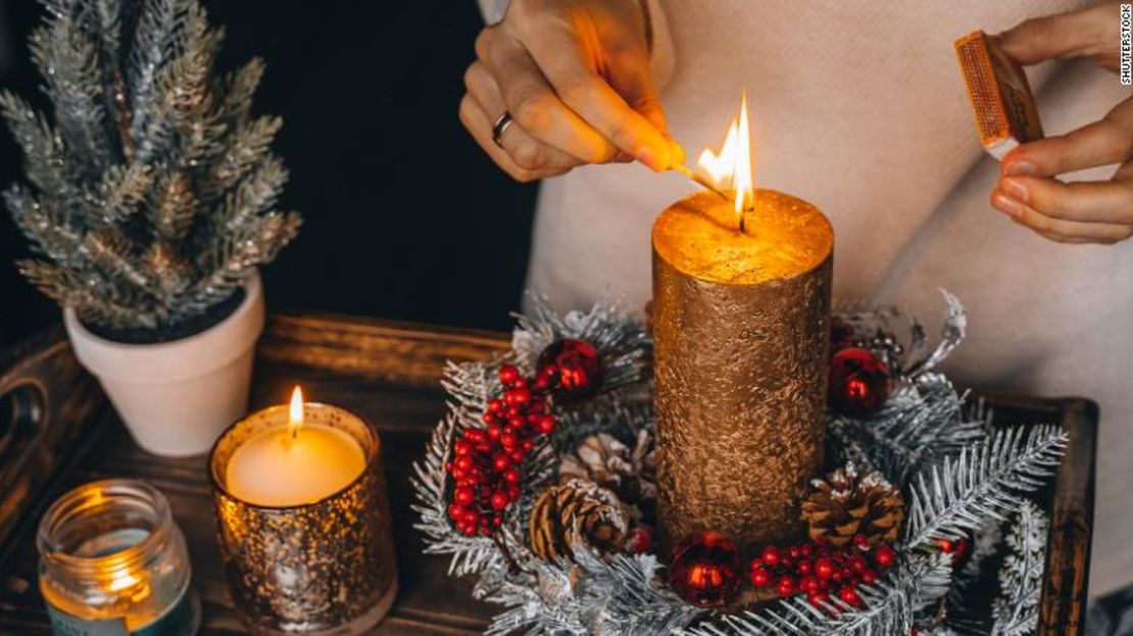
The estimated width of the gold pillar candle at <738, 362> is 6.2 cm.
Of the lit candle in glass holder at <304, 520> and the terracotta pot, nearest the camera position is the lit candle in glass holder.
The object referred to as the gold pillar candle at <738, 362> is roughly 12.9 cm long.
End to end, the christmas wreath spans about 26.1 cm.
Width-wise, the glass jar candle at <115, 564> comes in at 6.6 cm.
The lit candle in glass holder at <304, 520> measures 7.2 cm across.
